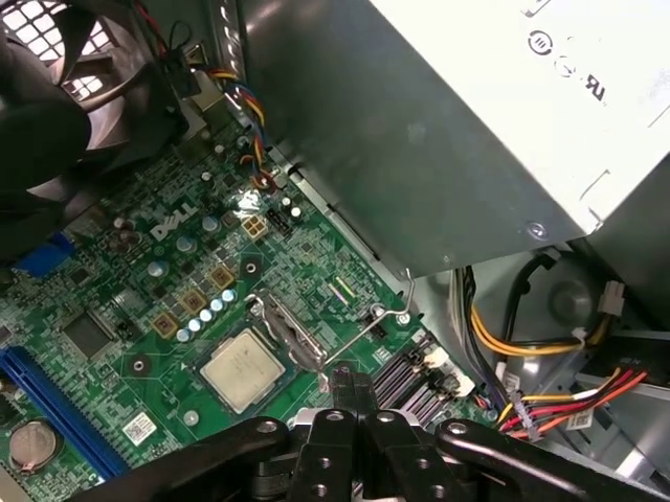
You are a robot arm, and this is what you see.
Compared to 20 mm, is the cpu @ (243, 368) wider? Yes.
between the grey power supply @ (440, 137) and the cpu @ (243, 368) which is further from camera cpu
